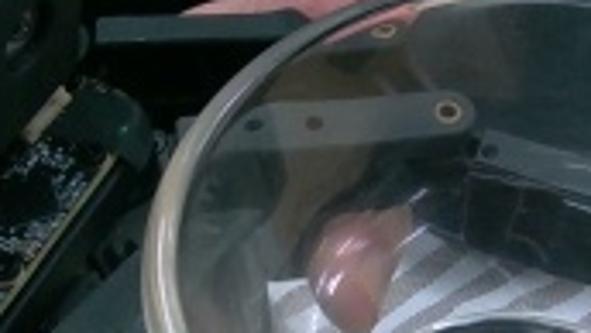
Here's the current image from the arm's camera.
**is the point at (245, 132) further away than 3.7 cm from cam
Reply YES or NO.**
YES

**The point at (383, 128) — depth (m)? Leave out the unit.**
0.097

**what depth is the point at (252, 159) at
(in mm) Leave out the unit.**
88

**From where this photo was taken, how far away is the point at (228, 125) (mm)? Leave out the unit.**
84

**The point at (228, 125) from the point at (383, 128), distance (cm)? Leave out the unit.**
2.2

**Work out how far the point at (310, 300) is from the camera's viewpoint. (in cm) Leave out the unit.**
10.0

